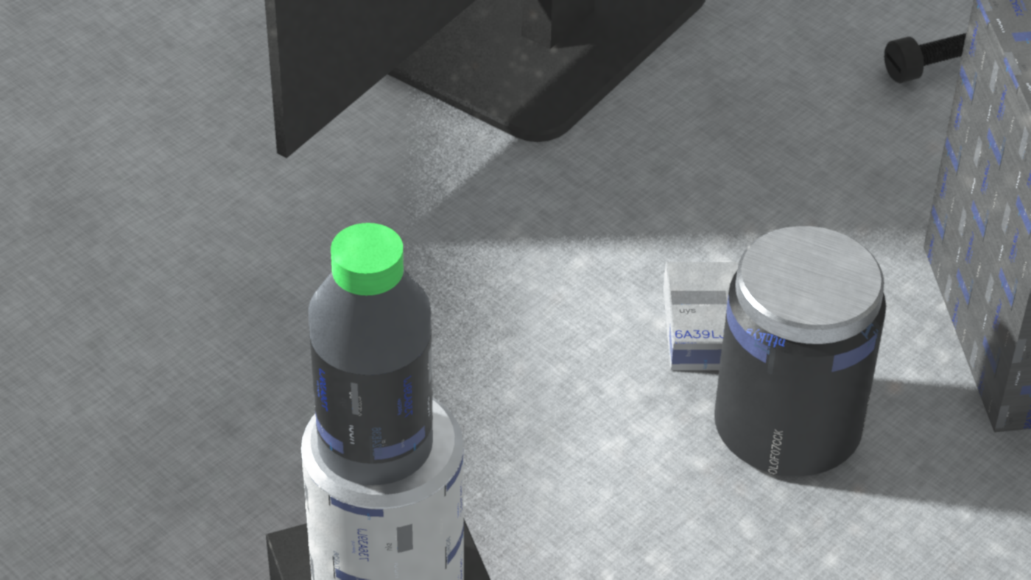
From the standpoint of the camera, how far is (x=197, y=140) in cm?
152.4

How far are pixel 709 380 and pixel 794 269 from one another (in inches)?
5.40

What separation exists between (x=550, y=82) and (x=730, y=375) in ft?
1.114

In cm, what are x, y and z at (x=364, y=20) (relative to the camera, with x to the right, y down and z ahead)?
(-9.4, -16.8, 141.0)

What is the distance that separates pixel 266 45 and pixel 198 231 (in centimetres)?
19.2

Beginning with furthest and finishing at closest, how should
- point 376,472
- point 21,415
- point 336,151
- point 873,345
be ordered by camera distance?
point 336,151
point 21,415
point 873,345
point 376,472

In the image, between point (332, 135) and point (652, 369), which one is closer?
point (652, 369)

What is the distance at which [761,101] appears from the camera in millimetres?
1562

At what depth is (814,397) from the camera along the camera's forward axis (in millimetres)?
1269

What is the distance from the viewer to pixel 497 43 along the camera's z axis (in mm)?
1586

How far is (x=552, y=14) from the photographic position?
156.2cm

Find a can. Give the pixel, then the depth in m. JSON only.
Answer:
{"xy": [389, 514], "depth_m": 1.013}

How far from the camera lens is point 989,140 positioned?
4.306 feet

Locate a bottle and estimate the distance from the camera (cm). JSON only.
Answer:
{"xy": [371, 361], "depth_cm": 95.4}

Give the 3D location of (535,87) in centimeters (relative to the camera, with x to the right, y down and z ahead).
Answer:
(1.4, -13.9, 155.3)

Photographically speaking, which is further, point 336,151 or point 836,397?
point 336,151

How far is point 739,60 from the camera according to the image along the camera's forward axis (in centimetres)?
159.3

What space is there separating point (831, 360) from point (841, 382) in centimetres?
2.3

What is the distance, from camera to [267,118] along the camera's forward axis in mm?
1541
